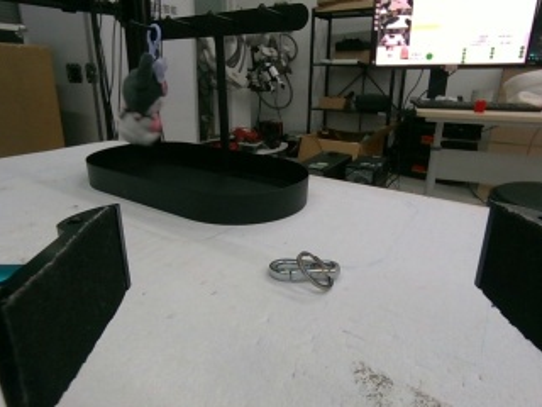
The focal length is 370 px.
> Which is the more faraway one, the clip at column 300, row 268 or the tray at column 221, row 182?
the tray
> What's the distance to the plush toy at column 144, row 83 from the camera position?
18.7 inches
> Estimate the actual length of the plush toy at column 144, row 83.
4.5 inches
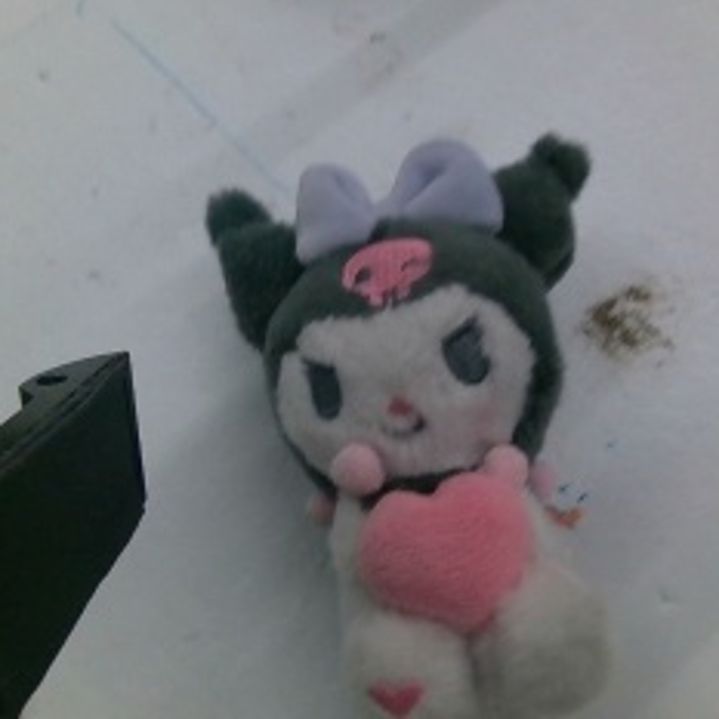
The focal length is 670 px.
> What's the distance to the pink heart at column 442, row 541 from the camera position?
4.2 inches
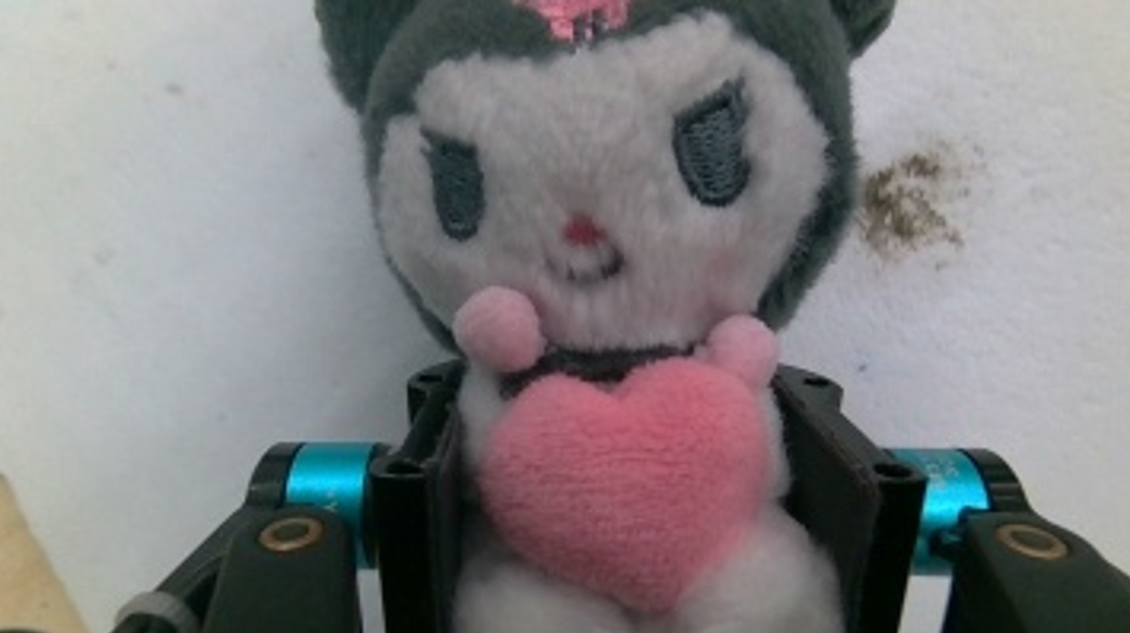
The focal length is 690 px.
> What's the distance to the pink heart at column 628, row 488 from the camera position?
2.5 inches
